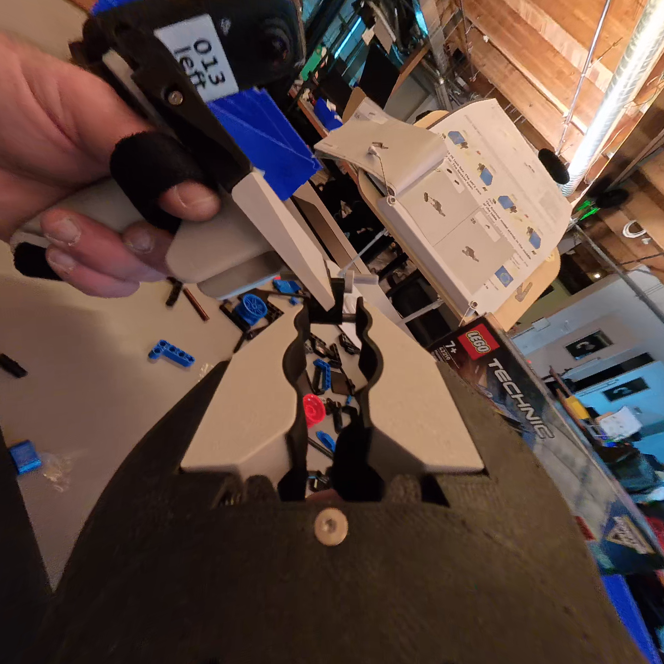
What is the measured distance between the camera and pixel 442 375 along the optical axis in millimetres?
87

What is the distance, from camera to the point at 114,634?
0.039 metres

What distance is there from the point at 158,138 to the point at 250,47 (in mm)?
100

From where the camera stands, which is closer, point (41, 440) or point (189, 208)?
point (189, 208)

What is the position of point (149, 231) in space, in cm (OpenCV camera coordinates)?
(-8.9, -5.0, 14.0)

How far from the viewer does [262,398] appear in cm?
7.9

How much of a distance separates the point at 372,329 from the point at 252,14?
0.576 feet

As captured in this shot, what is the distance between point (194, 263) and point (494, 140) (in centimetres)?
58.5

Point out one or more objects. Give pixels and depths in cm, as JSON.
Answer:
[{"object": "instruction booklet", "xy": [468, 207], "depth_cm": 43.8}]

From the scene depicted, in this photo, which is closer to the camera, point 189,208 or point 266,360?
point 266,360

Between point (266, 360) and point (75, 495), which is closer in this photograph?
point (266, 360)

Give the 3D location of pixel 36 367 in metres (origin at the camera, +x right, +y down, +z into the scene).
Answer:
(-0.178, 0.021, 0.174)

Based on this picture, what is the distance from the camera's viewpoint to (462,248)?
16.82 inches

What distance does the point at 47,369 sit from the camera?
0.582 ft

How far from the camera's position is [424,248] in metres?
0.400

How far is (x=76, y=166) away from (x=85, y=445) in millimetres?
150

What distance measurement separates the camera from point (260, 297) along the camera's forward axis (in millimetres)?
350

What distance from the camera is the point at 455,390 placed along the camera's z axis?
8.3 cm
